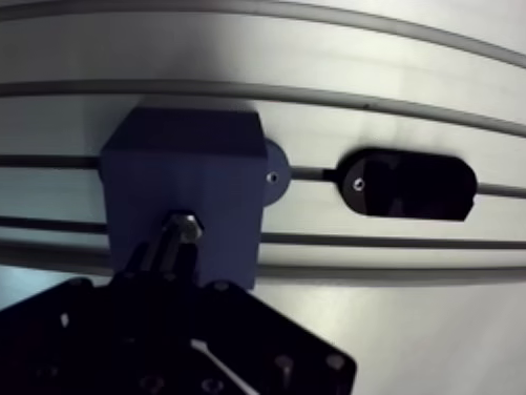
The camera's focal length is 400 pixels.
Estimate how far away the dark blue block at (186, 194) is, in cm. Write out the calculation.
True size: about 7.3 cm
Edge pixels: (104, 187), (263, 201)
Size in pixels = sqrt((263 - 104)^2 + (201 - 187)^2) = 160 px
Depth = focal length * true size / size in pixels = 400 * 7.3 / 160 = 18.2 cm
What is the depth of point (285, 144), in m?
0.244
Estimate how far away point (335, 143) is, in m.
0.244
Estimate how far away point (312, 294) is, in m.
0.290
